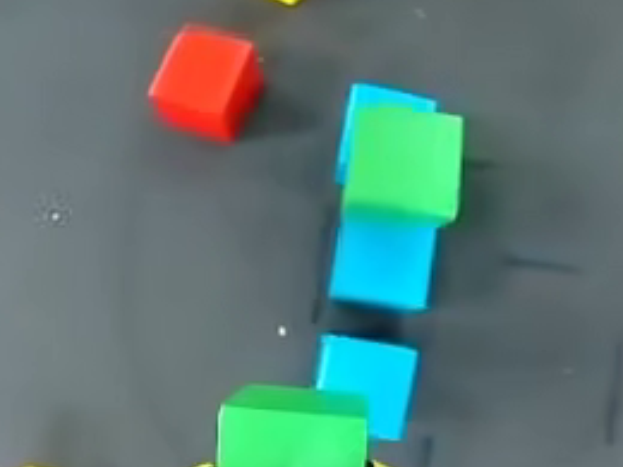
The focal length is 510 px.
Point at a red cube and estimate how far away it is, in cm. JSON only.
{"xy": [204, 89], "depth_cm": 16.3}
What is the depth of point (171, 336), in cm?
18.6
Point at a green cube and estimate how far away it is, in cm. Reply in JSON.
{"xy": [288, 441], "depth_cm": 9.9}
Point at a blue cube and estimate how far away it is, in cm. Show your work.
Pixel: (374, 370)
Endpoints: (316, 378), (410, 395)
Size in pixels = √((410 − 316)² + (395 − 378)²) = 96 px
Real size ≈ 3.0 cm
Depth = focal length × real size ÷ size in pixels = 510 × 3.0 ÷ 96 = 15.9 cm
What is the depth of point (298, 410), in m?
0.102
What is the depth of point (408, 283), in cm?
15.7
